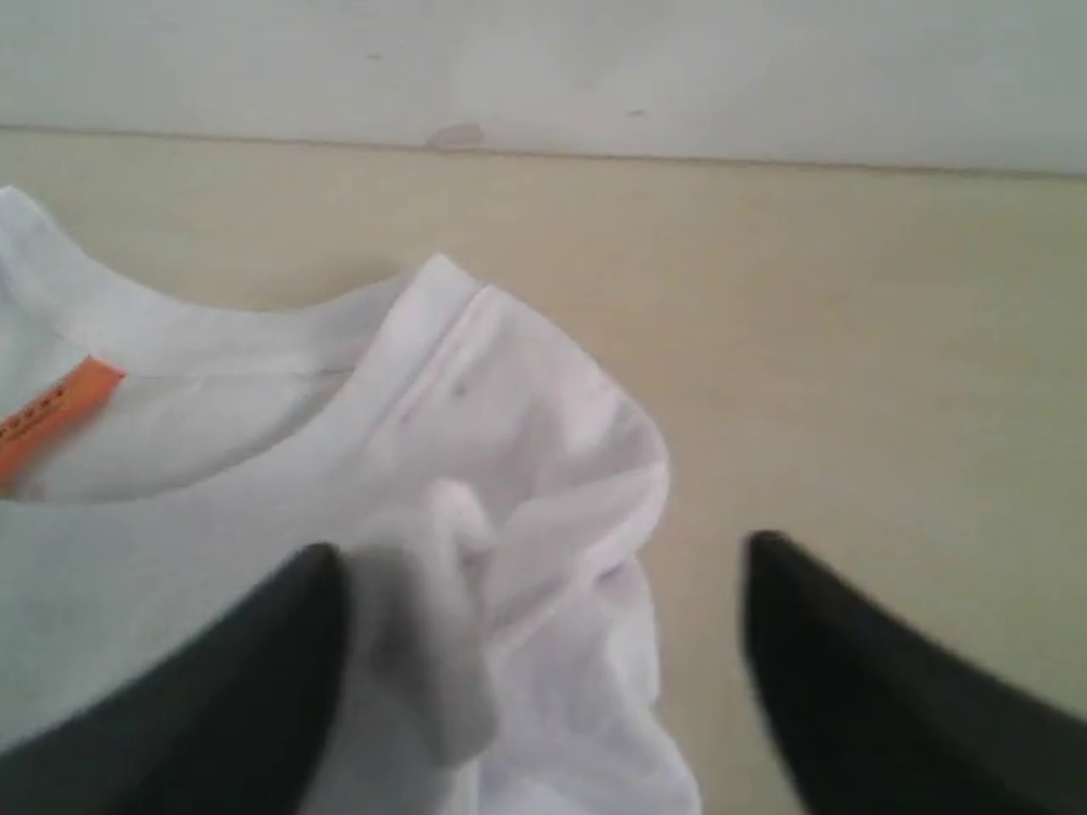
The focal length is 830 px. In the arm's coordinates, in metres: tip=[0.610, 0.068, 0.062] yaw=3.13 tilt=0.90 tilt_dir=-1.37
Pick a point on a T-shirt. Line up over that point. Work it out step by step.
T-shirt: pixel (413, 423)
Where the gripper would land: (597, 660)
Error right in the image ≈ -0.042 m
Error up in the image ≈ 0.055 m
Image right, in the arm's axes = (cos(yaw), sin(yaw)) = (cos(3.13), sin(3.13)) = (-1.000, 0.012)
Image up, in the arm's axes = (-sin(yaw), cos(yaw)) = (-0.012, -1.000)
Move = error right × image right + error up × image up = -0.042 × (-1.000, 0.012) + 0.055 × (-0.012, -1.000) = (0.041, -0.056) m
Goal = tip + move = (0.610, 0.068) + (0.041, -0.056) = (0.651, 0.012) m
Distance to move = √(0.041² + (-0.056)²) = 0.069 m
Already lined up (within 0.02 m)? 0.069 ≥ 0.02, so no
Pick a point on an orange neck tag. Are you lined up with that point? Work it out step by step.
Orange neck tag: pixel (51, 415)
Where the gripper would land: (597, 660)
Error right in the image ≈ -0.144 m
Error up in the image ≈ 0.066 m
Image right, in the arm's axes = (cos(yaw), sin(yaw)) = (cos(3.13), sin(3.13)) = (-1.000, 0.012)
Image up, in the arm's axes = (-sin(yaw), cos(yaw)) = (-0.012, -1.000)
Move = error right × image right + error up × image up = -0.144 × (-1.000, 0.012) + 0.066 × (-0.012, -1.000) = (0.143, -0.068) m
Goal = tip + move = (0.610, 0.068) + (0.143, -0.068) = (0.753, 0.000) m
Distance to move = √(0.143² + (-0.068)²) = 0.158 m
Lined up (within 0.02 m)? 0.158 ≥ 0.02, so no
